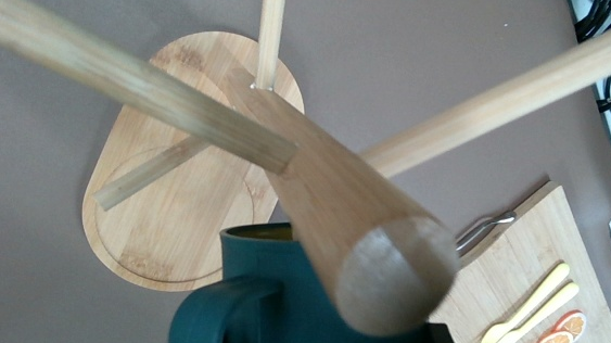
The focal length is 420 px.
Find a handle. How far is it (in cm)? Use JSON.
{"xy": [560, 271], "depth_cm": 50.8}
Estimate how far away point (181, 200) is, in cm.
33.4
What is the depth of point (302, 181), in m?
0.097
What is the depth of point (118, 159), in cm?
30.8
